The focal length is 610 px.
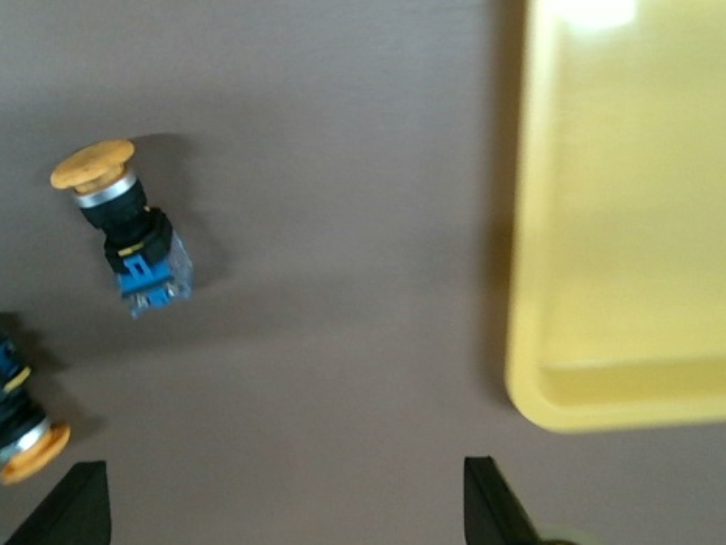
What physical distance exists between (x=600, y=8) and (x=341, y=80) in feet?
0.430

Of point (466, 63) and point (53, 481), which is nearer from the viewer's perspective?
point (466, 63)

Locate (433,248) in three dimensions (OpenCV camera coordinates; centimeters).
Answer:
(3.7, -1.3, 32.2)

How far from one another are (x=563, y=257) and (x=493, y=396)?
8.9 centimetres

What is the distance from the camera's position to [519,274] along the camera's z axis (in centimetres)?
30.7

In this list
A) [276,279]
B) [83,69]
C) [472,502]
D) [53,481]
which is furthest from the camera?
[53,481]

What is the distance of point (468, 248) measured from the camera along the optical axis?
32.5 centimetres

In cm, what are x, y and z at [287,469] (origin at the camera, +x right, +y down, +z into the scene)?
(-4.5, 11.5, 35.4)

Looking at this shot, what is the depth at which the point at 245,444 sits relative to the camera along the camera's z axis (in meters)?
0.345

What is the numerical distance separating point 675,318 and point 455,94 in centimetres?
18.7

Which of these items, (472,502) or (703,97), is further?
(703,97)

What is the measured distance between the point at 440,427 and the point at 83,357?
0.204 metres

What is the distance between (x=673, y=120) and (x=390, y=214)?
0.155m

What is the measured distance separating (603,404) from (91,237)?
0.288 meters

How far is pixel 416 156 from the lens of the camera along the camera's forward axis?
1.001 ft

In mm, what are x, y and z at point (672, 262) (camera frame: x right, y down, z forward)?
(172, -6, 346)

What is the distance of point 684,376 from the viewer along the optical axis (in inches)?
14.15

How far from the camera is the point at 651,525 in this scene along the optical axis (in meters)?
0.405

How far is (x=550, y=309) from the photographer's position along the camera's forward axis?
34.4 cm

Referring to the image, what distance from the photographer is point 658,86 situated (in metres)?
0.312

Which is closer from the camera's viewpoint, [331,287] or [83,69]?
[83,69]

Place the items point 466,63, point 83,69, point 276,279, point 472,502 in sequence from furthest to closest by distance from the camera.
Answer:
point 276,279 → point 466,63 → point 83,69 → point 472,502

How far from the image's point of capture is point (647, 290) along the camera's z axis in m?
0.350
